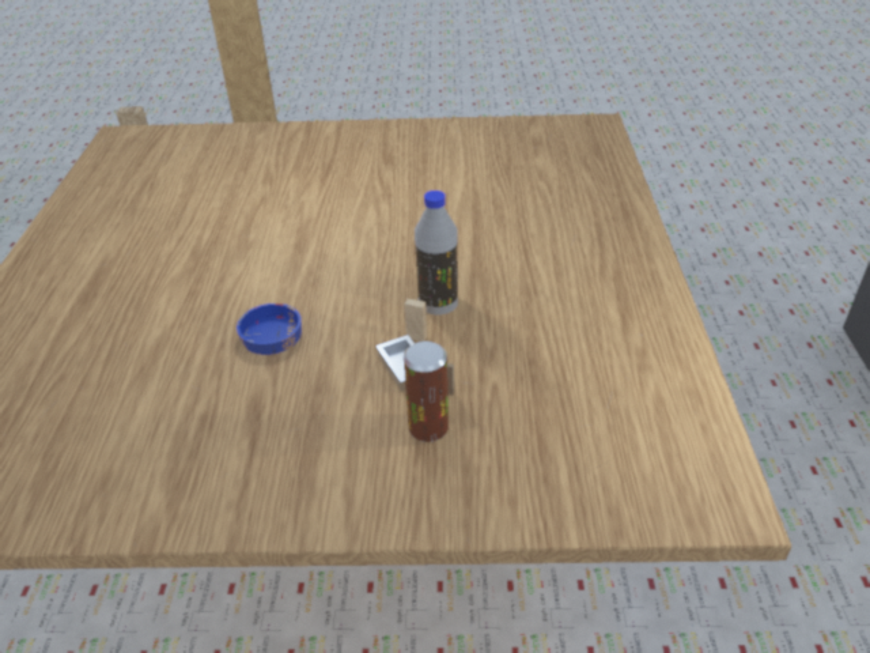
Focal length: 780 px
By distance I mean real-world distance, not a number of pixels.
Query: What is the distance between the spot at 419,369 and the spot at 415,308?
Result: 21.4 cm
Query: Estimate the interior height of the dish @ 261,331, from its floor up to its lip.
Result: 2.1 cm
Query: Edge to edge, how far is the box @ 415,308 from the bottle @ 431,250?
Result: 5.1 cm
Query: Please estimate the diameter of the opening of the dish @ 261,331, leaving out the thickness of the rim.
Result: 8.8 cm
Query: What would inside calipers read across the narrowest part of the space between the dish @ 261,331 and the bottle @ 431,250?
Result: 18.3 cm
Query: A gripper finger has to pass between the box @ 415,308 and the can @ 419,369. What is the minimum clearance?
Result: 14.8 cm
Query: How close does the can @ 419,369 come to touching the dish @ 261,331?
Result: 23.7 cm
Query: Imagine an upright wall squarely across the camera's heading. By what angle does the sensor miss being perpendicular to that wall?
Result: 50°
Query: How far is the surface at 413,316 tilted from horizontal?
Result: 90°
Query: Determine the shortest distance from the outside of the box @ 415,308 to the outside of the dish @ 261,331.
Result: 15.8 cm
